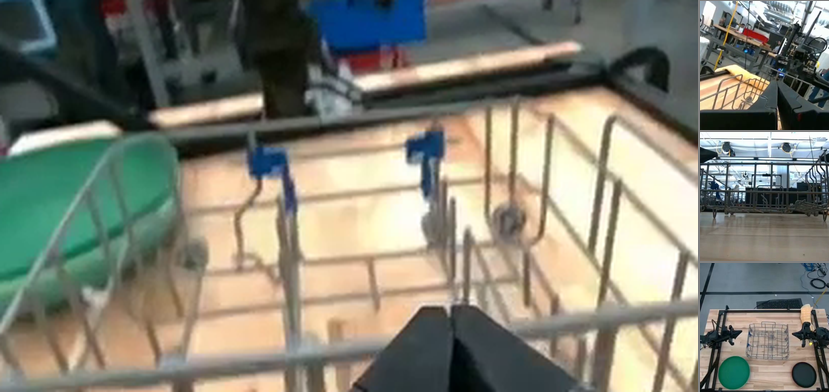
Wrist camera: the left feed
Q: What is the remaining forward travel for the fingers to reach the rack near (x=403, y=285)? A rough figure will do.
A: about 33 cm
